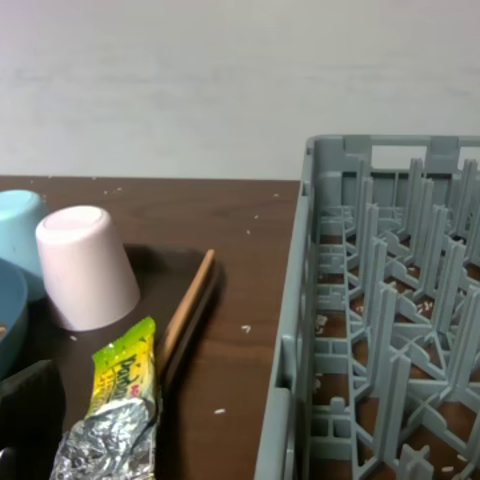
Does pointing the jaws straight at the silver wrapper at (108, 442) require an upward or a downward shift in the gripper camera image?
Down
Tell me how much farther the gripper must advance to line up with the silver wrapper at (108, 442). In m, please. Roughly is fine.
~0.10 m
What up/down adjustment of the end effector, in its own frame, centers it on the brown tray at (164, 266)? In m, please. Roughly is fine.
0.13 m down
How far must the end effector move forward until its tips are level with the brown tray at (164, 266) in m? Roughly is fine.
~0.31 m
